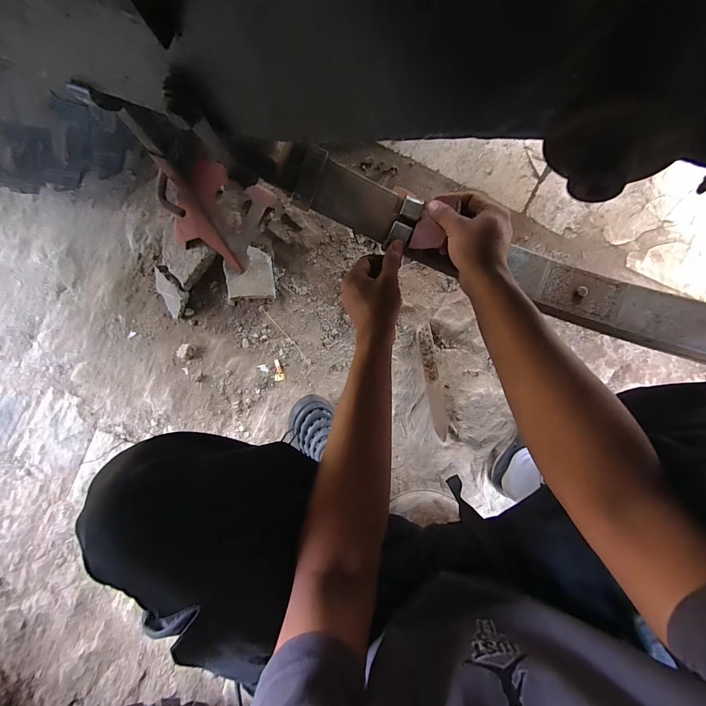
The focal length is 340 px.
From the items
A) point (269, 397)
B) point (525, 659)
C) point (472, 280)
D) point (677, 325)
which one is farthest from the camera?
point (269, 397)

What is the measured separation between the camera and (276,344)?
2.421 ft

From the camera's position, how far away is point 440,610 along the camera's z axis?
0.332 metres

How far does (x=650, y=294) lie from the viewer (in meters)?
0.433

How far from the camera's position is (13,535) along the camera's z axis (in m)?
0.743

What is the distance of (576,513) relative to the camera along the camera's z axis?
301 mm

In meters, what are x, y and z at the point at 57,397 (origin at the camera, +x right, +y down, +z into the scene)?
(-0.666, 0.100, 0.762)

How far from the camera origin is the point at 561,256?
702 millimetres

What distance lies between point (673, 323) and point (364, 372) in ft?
1.308

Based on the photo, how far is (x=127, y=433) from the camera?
74.8cm

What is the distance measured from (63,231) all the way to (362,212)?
78.7cm

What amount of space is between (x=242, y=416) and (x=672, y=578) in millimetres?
684

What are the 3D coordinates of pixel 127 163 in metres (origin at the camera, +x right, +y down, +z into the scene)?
(-0.509, -0.427, 0.761)

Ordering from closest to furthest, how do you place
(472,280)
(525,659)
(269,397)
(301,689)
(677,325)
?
(301,689)
(525,659)
(472,280)
(677,325)
(269,397)

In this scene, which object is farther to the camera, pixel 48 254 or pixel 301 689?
pixel 48 254

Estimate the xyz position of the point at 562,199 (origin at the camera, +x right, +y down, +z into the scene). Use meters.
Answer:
(0.434, -0.318, 0.697)

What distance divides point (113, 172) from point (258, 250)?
36.0 centimetres

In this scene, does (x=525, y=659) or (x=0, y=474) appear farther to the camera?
(x=0, y=474)

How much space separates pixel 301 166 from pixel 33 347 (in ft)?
2.644

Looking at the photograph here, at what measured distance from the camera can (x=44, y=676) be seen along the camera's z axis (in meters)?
0.702

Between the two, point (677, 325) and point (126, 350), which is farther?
point (126, 350)

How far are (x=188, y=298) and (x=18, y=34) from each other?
47.3 centimetres

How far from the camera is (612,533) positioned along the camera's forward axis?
0.888ft
